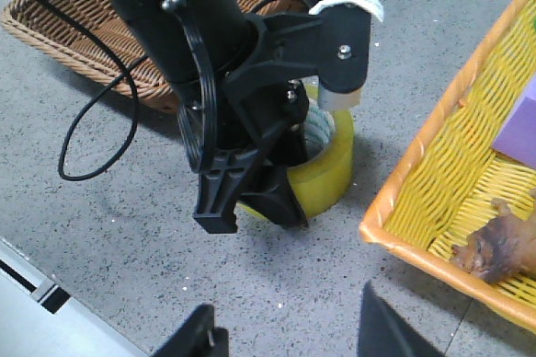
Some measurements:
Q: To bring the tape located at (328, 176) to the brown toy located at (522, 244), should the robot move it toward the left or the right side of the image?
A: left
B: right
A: B
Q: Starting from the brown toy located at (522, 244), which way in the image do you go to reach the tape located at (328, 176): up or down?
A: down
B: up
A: B
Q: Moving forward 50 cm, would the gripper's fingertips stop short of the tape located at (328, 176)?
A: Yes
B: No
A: B
